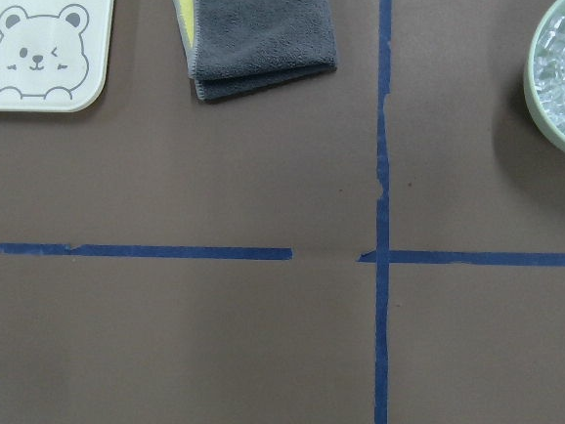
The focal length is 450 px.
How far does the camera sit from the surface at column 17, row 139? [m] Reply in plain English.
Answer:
The distance from the camera to the surface at column 17, row 139 is 0.415 metres.
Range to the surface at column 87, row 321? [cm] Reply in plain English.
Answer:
The surface at column 87, row 321 appears at a camera distance of 38.8 centimetres.
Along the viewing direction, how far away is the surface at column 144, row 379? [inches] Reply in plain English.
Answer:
The surface at column 144, row 379 has a depth from the camera of 14.8 inches.
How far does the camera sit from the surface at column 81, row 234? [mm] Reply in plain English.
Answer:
The distance from the camera to the surface at column 81, row 234 is 396 millimetres.
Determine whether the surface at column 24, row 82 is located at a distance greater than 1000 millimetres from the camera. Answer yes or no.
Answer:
No
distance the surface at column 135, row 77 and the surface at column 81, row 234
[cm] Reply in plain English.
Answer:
Straight-line distance, the surface at column 135, row 77 to the surface at column 81, row 234: 14.6 centimetres.
